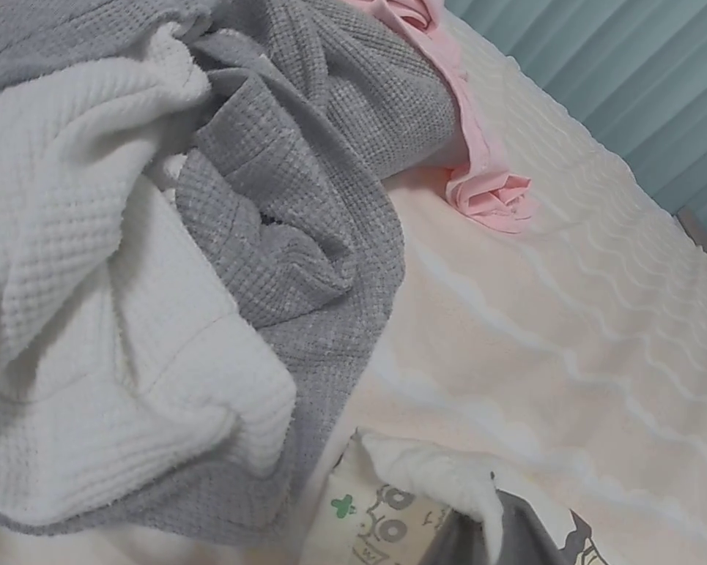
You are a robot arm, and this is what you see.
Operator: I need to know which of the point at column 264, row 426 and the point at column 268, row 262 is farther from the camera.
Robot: the point at column 268, row 262
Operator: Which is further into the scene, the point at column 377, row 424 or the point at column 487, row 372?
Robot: the point at column 487, row 372
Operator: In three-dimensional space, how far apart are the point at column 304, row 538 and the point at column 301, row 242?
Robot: 9.5 centimetres
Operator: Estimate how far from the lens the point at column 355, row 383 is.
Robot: 14.5 centimetres
